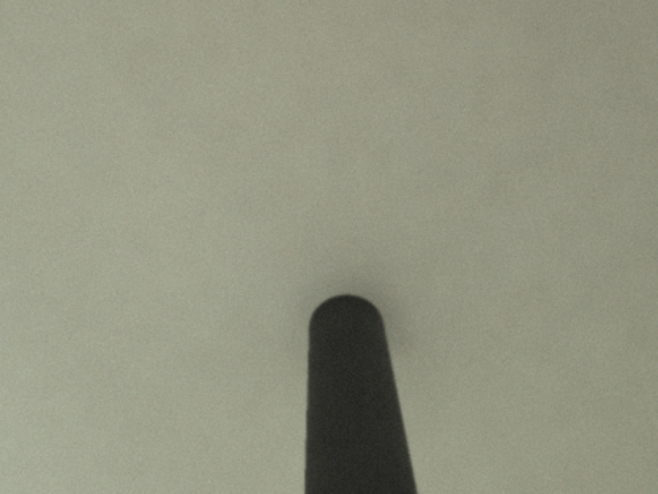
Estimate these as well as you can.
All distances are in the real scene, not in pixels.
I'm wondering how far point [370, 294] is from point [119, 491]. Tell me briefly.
Straight-line distance, point [119, 491] to point [370, 294]: 45 cm.
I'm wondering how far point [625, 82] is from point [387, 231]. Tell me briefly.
Straight-line distance, point [387, 231] to point [625, 82]: 28 cm.
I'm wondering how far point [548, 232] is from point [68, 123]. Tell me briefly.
Straight-line distance, point [68, 123] to point [548, 232]: 54 cm.
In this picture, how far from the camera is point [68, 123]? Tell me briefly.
Along the camera's viewing axis, point [68, 123] is 74 cm out.
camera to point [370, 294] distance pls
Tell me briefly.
Point [370, 294] has a depth from the camera of 81 cm.
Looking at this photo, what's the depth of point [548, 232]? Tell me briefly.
Point [548, 232] is at a depth of 79 cm.
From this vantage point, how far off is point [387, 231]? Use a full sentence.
Seen from the camera, point [387, 231] lies at a depth of 79 cm.
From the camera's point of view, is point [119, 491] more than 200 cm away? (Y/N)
N.
